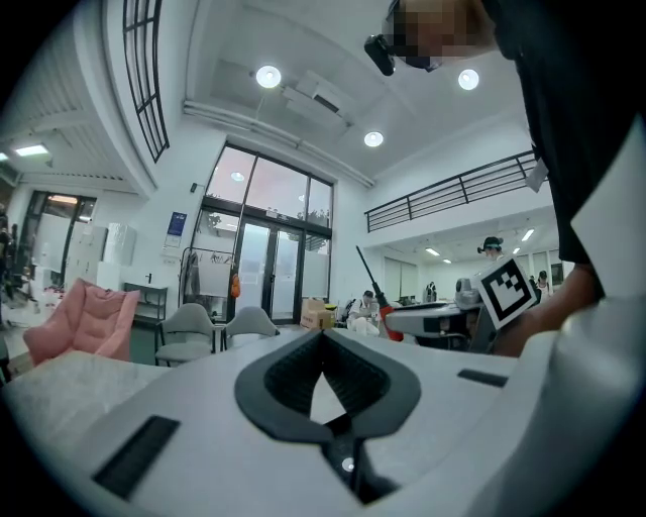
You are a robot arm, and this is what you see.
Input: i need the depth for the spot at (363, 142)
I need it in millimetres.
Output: 4348 mm.
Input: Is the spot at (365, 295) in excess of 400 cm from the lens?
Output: No.
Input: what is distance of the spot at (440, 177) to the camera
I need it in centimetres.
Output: 332.7 cm.
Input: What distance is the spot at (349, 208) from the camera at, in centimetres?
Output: 505.8 cm.
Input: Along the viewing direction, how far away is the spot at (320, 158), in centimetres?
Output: 423.5 cm.
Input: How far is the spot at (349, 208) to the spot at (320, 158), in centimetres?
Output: 191.2 cm.
